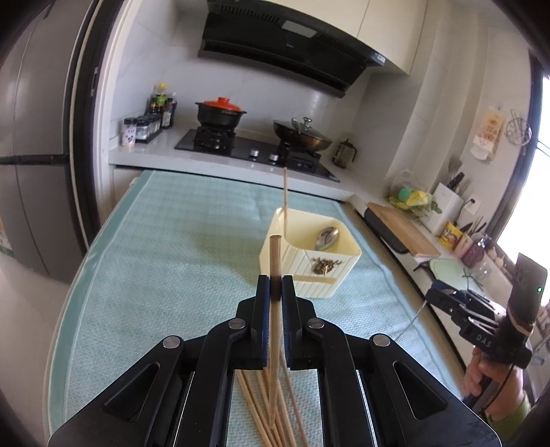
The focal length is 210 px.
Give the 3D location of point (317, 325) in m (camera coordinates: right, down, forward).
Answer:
(0.017, 0.037, 0.073)

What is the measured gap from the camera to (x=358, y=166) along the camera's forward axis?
3.951 feet

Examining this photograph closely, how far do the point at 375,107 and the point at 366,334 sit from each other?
125.7 cm

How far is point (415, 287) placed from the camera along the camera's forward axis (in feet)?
1.815

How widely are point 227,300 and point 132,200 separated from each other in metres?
0.388

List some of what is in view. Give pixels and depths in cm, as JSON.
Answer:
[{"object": "wooden chopstick", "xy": [275, 261], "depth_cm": 13.7}]

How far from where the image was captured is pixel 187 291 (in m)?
0.343

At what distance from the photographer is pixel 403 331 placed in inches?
15.43

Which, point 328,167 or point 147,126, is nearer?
point 147,126

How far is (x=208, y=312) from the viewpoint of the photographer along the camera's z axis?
32.3 cm

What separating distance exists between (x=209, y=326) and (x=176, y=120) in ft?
3.862

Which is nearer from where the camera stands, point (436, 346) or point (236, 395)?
point (236, 395)

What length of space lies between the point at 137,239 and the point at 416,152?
1.295m

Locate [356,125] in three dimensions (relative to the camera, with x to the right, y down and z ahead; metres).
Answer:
(0.559, -0.683, 1.229)

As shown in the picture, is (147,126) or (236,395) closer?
(236,395)

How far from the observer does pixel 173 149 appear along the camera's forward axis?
719 millimetres

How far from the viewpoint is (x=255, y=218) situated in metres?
0.605

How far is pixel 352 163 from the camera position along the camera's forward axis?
49.74 inches
